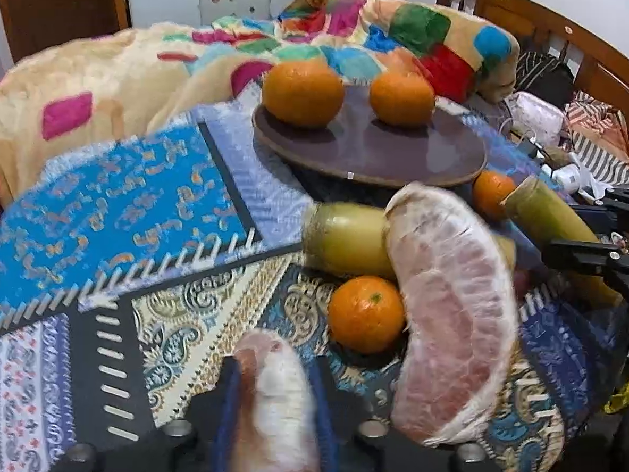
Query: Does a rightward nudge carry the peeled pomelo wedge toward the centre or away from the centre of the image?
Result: away from the centre
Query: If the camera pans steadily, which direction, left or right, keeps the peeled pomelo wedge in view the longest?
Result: right
